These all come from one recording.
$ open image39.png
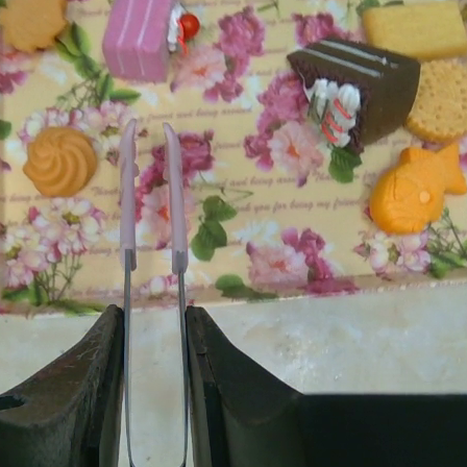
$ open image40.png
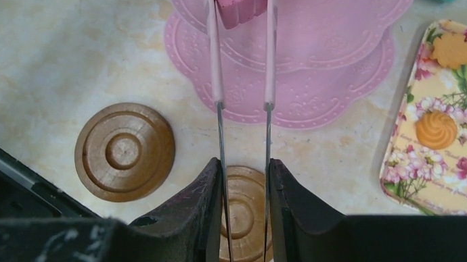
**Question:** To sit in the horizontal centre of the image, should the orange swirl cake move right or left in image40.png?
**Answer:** Left

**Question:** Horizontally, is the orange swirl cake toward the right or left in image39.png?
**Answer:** Left

